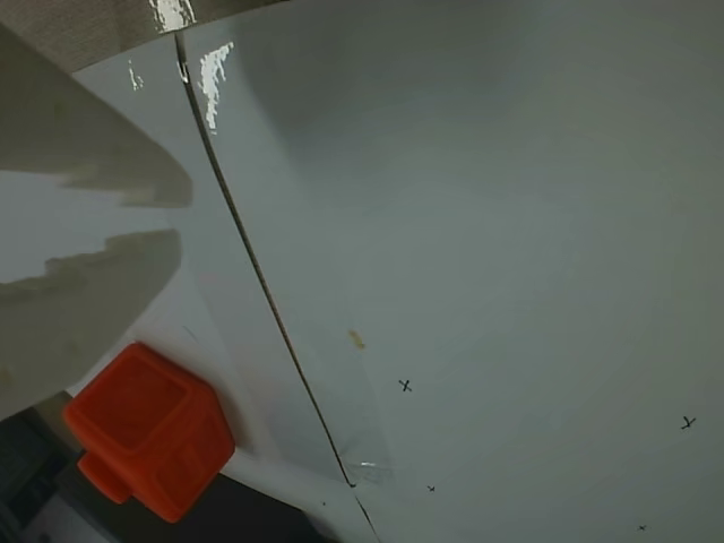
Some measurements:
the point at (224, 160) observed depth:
9.5 centimetres.
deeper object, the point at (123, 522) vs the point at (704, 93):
The point at (123, 522).
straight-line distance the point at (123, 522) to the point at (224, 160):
21.0 centimetres.
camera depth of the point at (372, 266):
9.1 centimetres.
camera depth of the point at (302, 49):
7.2 centimetres.
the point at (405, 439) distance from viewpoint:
12.1 centimetres.
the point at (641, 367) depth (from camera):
7.3 centimetres.
